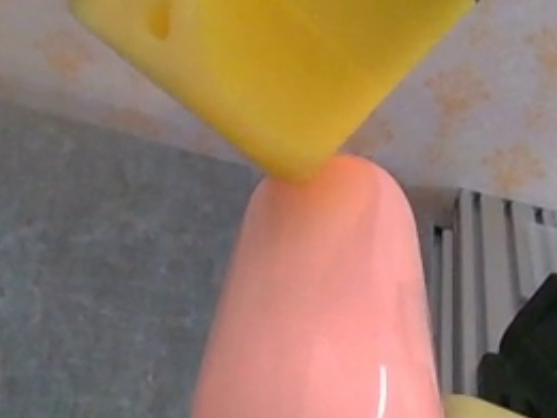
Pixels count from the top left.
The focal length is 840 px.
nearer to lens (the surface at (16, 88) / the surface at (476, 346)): The surface at (476, 346)
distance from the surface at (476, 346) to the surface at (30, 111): 429 millimeters
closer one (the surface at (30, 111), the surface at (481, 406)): The surface at (481, 406)
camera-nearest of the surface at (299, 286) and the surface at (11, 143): The surface at (299, 286)
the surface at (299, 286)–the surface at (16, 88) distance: 784 millimeters
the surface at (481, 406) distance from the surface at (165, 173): 636 millimeters
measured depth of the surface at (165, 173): 711 millimeters
